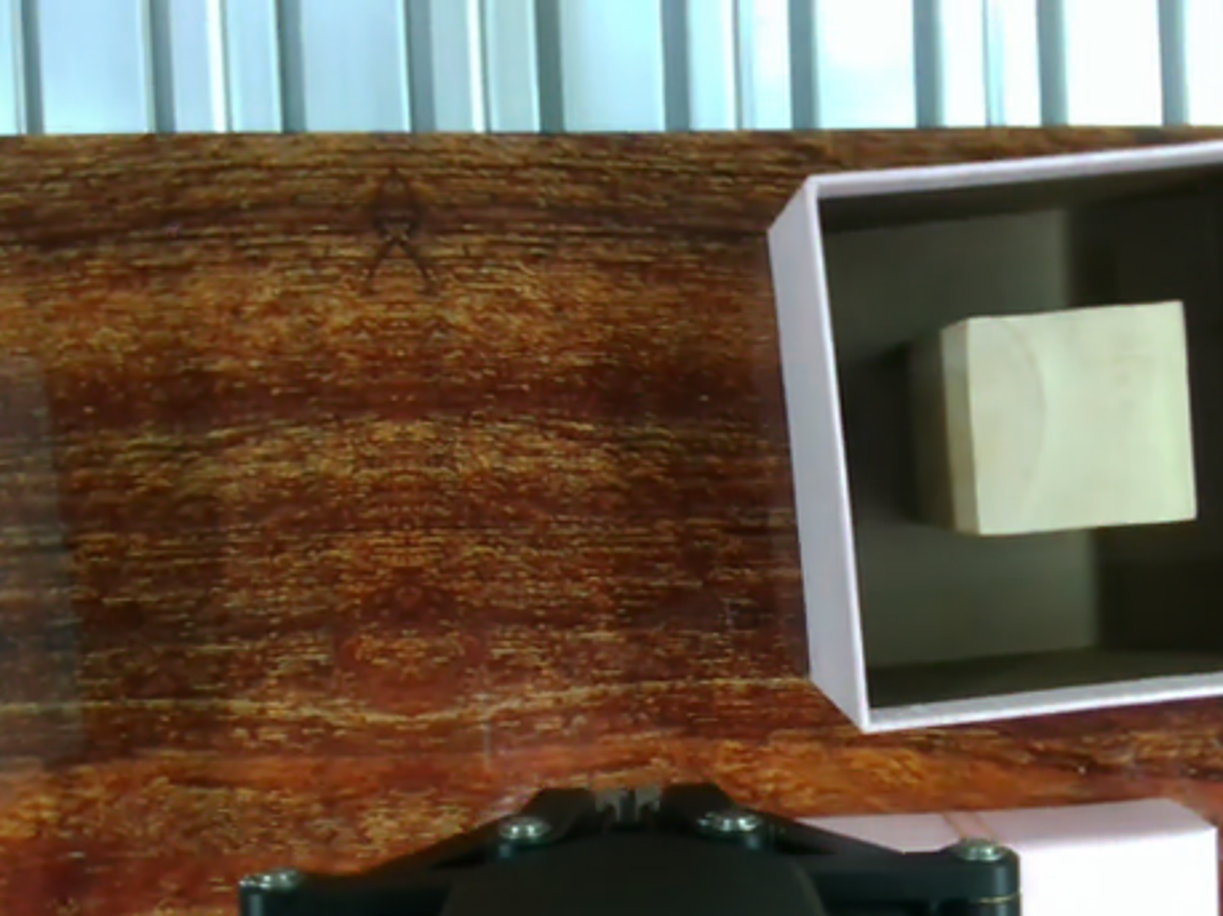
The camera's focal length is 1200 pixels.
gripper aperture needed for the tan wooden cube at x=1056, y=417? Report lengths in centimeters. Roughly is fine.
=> 7 centimeters
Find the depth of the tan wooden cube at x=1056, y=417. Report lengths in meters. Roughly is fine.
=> 0.33 meters
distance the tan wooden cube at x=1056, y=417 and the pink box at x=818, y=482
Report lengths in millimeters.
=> 66 millimeters
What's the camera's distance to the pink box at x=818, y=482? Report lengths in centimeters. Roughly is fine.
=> 34 centimeters
